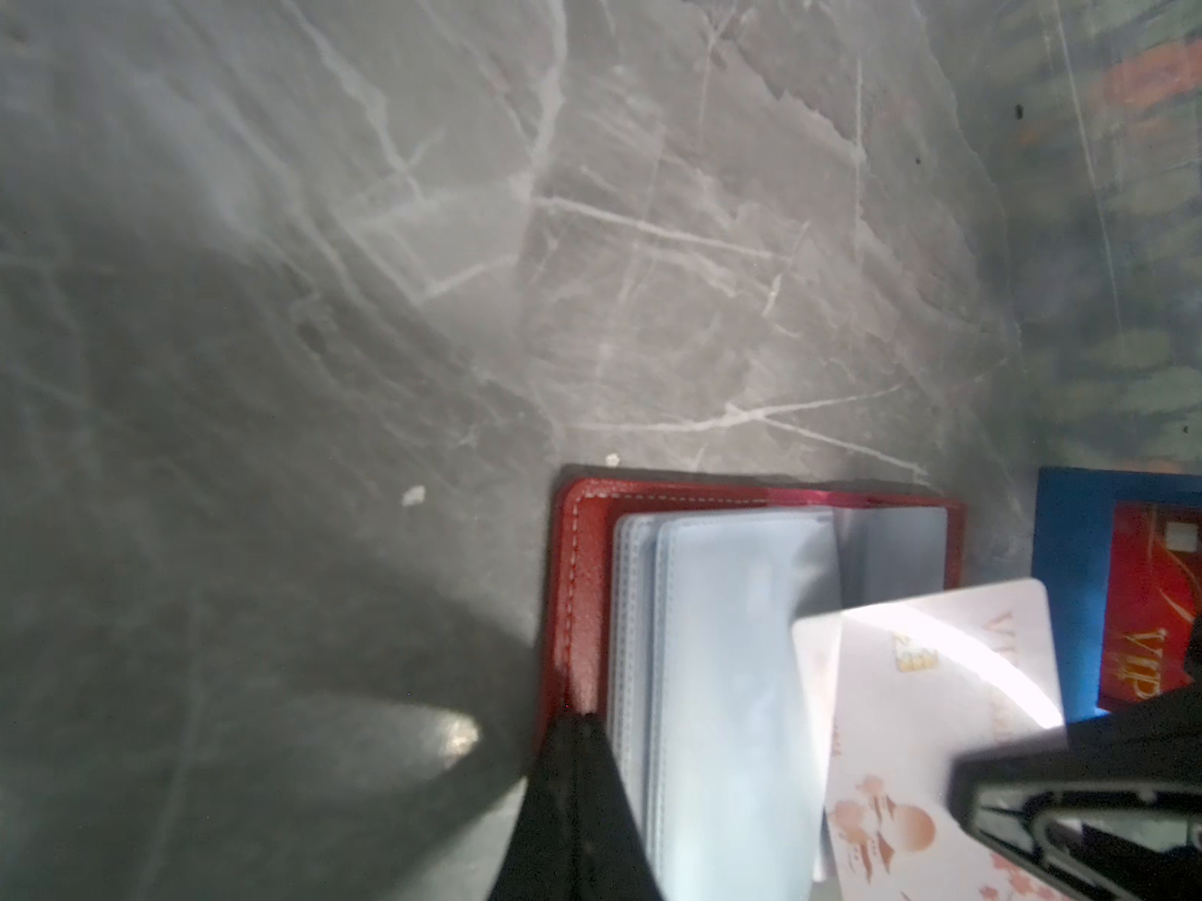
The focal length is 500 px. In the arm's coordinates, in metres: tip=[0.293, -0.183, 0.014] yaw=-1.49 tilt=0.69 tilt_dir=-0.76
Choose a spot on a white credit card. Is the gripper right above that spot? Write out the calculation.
White credit card: at (931, 703)
Where the gripper would land: (566, 733)
Offset right in the picture ~ 0.095 m
Offset up in the picture ~ -0.010 m, ignoring height (the point only appears above the landing spot because of the viewpoint)
Picture right, in the arm's axes = (cos(yaw), sin(yaw)) = (cos(-1.49), sin(-1.49)) = (0.081, -0.997)
Picture up, in the arm's axes = (-sin(yaw), cos(yaw)) = (0.997, 0.081)
Move = offset right * picture right + offset up * picture up = 0.095 * (0.081, -0.997) + (-0.010) * (0.997, 0.081) = (-0.002, -0.096) m
Target = tip + move = (0.293, -0.183) + (-0.002, -0.096) = (0.291, -0.279) m
Distance to move = sqrt((-0.002)**2 + (-0.096)**2) = 0.096 m
Lined up (within 0.02 m)? 0.096 >= 0.02, so no
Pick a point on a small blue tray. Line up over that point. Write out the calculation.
Small blue tray: at (1070, 561)
Where the gripper would land: (566, 733)
Offset right in the picture ~ 0.247 m
Offset up in the picture ~ 0.004 m
Picture right, in the arm's axes = (cos(yaw), sin(yaw)) = (cos(-1.49), sin(-1.49)) = (0.081, -0.997)
Picture up, in the arm's axes = (-sin(yaw), cos(yaw)) = (0.997, 0.081)
Move = offset right * picture right + offset up * picture up = 0.247 * (0.081, -0.997) + 0.004 * (0.997, 0.081) = (0.024, -0.246) m
Target = tip + move = (0.293, -0.183) + (0.024, -0.246) = (0.317, -0.429) m
Distance to move = sqrt(0.024**2 + (-0.246)**2) = 0.247 m
Lined up before the move (within 0.02 m)? 0.247 >= 0.02, so no
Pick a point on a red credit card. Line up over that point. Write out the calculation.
Red credit card: at (1172, 595)
Where the gripper would land: (566, 733)
Offset right in the picture ~ 0.267 m
Offset up in the picture ~ -0.007 m, ignoring height (the point only appears above the landing spot because of the viewpoint)
Picture right, in the arm's axes = (cos(yaw), sin(yaw)) = (cos(-1.49), sin(-1.49)) = (0.081, -0.997)
Picture up, in the arm's axes = (-sin(yaw), cos(yaw)) = (0.997, 0.081)
Move = offset right * picture right + offset up * picture up = 0.267 * (0.081, -0.997) + (-0.007) * (0.997, 0.081) = (0.015, -0.267) m
Target = tip + move = (0.293, -0.183) + (0.015, -0.267) = (0.308, -0.450) m
Distance to move = sqrt(0.015**2 + (-0.267)**2) = 0.267 m
Lined up before the move (within 0.02 m)? 0.267 >= 0.02, so no
